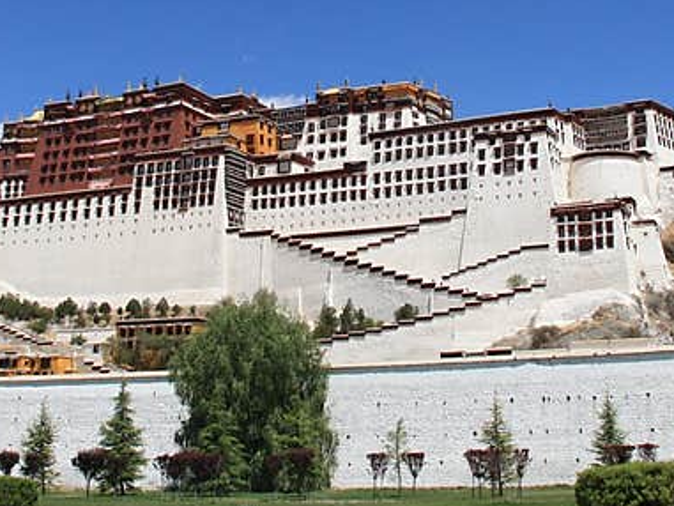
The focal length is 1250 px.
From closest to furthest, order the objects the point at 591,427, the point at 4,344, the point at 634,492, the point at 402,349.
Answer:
the point at 634,492 → the point at 591,427 → the point at 402,349 → the point at 4,344

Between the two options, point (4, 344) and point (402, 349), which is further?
point (4, 344)

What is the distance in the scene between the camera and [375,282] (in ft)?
235

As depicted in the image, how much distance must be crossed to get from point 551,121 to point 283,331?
36.6 m

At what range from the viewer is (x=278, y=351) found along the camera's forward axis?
42.7 m

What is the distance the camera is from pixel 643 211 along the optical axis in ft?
241

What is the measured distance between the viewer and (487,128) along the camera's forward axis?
7739cm

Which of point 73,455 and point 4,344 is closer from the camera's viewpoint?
point 73,455

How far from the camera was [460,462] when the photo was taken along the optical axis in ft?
134

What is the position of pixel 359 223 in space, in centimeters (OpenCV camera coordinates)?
(146, -187, 7918)

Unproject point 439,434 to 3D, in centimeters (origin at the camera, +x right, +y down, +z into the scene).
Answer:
(335, 588, 4132)

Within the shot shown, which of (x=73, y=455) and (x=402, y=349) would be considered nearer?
(x=73, y=455)

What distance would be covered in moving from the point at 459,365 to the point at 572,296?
22.2m

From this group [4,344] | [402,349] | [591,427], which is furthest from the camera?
[4,344]

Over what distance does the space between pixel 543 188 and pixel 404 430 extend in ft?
109

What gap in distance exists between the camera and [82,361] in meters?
65.8

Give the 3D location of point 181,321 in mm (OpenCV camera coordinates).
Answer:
(-8613, 3731, 69525)

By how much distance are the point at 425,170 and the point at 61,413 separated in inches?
1456

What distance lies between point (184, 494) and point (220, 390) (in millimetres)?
4061

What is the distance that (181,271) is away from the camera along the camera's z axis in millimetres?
79594

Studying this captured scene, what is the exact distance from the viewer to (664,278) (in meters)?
65.9

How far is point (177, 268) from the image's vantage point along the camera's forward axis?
7976 centimetres

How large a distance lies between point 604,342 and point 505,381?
36.5 ft
